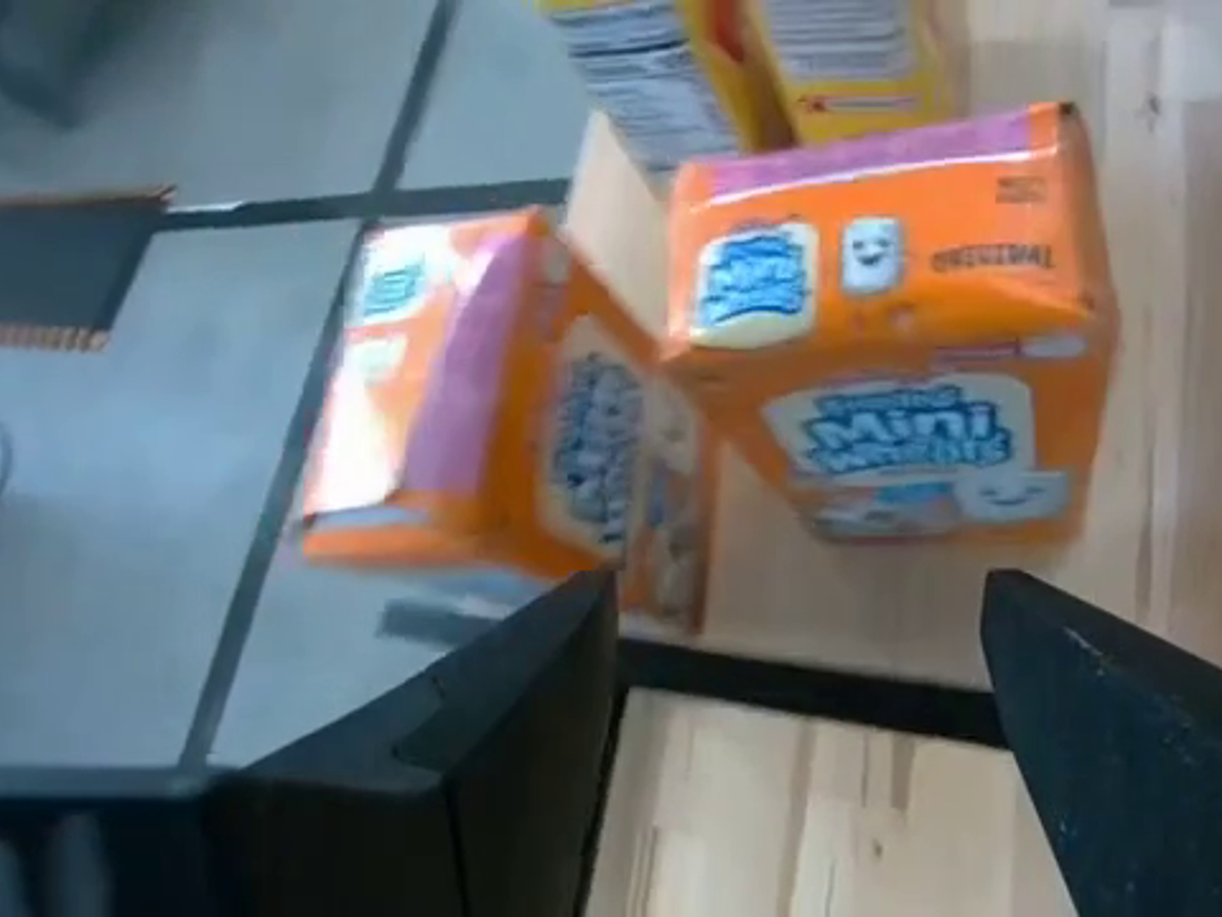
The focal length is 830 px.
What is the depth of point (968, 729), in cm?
18.6
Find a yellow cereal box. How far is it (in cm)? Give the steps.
Location: (851, 49)
Opposite edges: (776, 74), (939, 44)
Apparent size = sqrt((939 - 776)**2 + (74 - 44)**2) = 166 px
Actual size ~ 4.2 cm
Depth = focal length * actual size / apparent size = 830 * 4.2 / 166 = 21.0 cm
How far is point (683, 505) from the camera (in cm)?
23.6
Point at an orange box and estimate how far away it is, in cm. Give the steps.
Location: (892, 342)
Opposite edges: (680, 383), (1114, 311)
Apparent size = sqrt((1114 - 680)**2 + (383 - 311)**2) = 440 px
Actual size ~ 7.3 cm
Depth = focal length * actual size / apparent size = 830 * 7.3 / 440 = 13.8 cm
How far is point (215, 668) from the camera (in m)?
1.64
